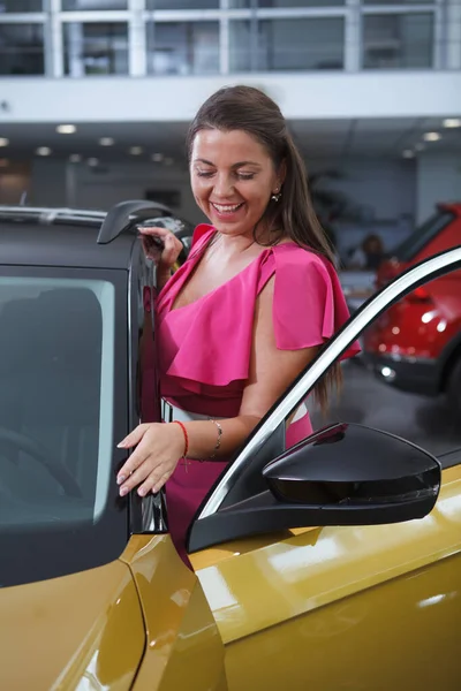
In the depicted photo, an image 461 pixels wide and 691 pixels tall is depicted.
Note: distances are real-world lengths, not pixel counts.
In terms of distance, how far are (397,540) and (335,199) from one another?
19475mm

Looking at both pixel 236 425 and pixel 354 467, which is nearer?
pixel 354 467

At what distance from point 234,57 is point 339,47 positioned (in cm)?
149

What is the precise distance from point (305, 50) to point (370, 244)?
373cm

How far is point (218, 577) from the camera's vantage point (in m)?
1.17

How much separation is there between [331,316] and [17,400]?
53 cm

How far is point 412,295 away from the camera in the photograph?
5738 mm

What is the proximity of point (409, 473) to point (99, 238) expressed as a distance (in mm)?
676

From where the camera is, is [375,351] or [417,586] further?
[375,351]

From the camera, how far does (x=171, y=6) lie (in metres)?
13.2

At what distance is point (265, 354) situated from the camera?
57.8 inches

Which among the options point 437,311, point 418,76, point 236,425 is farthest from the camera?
point 418,76

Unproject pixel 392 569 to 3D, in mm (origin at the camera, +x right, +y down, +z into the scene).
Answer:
(228, 316, 1267)

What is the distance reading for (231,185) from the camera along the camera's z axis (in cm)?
158

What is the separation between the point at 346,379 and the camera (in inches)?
311

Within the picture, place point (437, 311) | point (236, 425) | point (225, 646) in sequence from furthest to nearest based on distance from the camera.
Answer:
point (437, 311)
point (236, 425)
point (225, 646)

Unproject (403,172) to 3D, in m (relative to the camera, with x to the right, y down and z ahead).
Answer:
(3.93, -3.93, 20.38)

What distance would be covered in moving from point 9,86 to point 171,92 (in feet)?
7.69

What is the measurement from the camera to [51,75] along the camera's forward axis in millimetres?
12906

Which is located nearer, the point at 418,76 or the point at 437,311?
the point at 437,311

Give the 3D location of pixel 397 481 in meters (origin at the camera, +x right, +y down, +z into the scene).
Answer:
(0.22, 0.18, 1.17)

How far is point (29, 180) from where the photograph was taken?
67.2 feet

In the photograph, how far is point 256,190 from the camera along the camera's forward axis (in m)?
1.59
